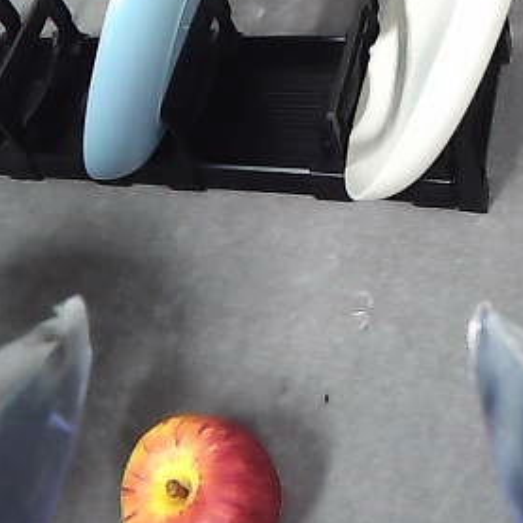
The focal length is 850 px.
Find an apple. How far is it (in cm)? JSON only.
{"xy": [202, 493], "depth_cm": 37.1}
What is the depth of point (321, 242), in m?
0.491
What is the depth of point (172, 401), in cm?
46.6
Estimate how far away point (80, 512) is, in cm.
44.8
